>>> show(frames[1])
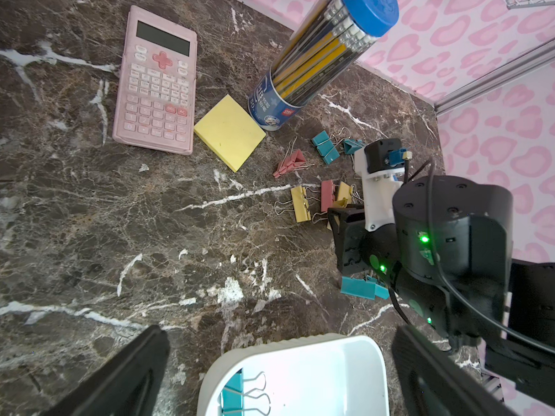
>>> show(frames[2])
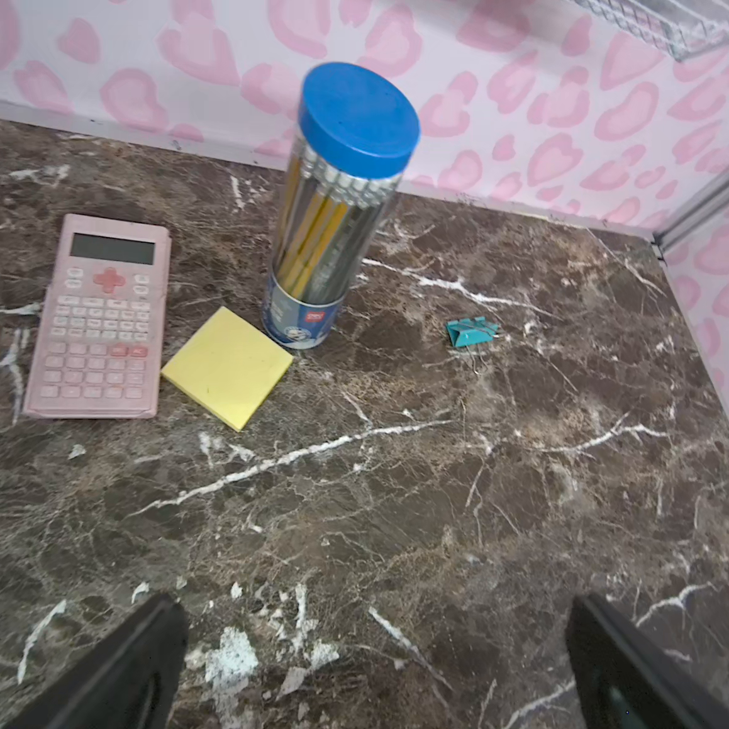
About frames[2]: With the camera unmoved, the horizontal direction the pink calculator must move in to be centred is right.
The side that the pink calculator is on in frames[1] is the left.
